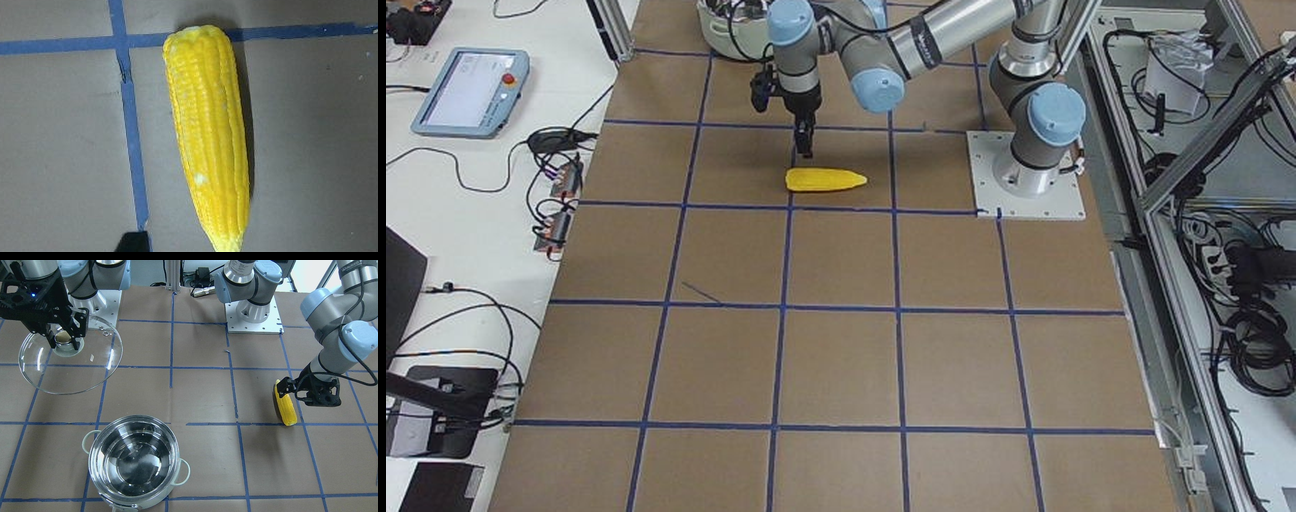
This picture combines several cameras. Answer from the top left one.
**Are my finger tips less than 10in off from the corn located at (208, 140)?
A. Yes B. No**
A

